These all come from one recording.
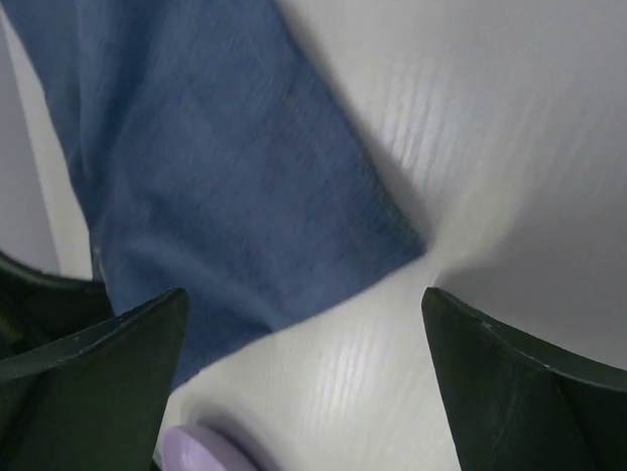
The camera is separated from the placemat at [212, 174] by 207 millimeters.
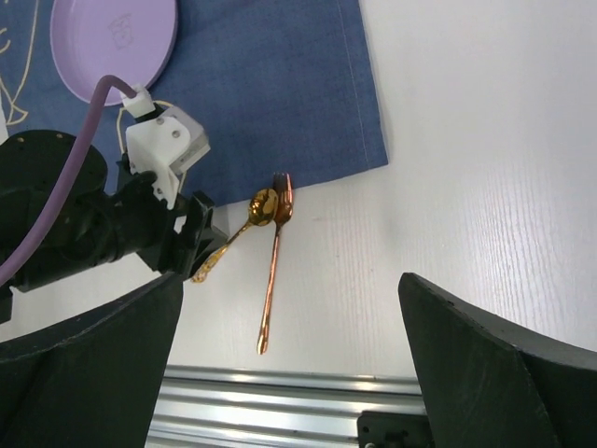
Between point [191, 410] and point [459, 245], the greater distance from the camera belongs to point [191, 410].
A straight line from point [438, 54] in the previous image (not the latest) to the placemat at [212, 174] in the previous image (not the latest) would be 128 millimeters long.
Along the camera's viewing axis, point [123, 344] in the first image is 97 millimeters out.
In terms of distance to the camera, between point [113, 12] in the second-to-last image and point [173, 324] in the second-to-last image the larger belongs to point [113, 12] in the second-to-last image.
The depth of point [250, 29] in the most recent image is 407 millimeters.
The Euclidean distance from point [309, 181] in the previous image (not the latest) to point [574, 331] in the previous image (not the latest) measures 109 millimeters.
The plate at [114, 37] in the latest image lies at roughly 470 millimeters from the camera.
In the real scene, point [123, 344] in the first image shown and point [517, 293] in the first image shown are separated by 116 millimeters, point to point.
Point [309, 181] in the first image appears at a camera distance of 169 millimeters.
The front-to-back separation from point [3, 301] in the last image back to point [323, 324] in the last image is 176 millimeters.
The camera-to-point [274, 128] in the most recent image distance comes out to 405 millimeters.
